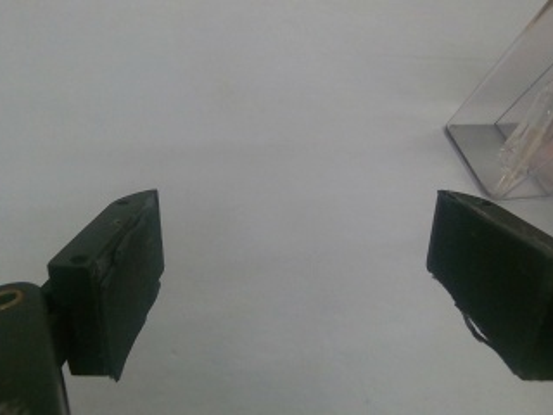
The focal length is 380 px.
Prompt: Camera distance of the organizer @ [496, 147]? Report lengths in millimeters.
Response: About 231 mm.

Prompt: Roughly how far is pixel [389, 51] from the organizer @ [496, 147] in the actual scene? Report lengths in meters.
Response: About 0.107 m.

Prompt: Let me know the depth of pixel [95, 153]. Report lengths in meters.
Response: About 0.171 m.

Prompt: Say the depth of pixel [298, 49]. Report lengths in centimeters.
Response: About 25.5 cm.

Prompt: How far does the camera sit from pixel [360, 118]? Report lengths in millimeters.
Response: About 231 mm.

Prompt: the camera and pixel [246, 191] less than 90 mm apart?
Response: No.

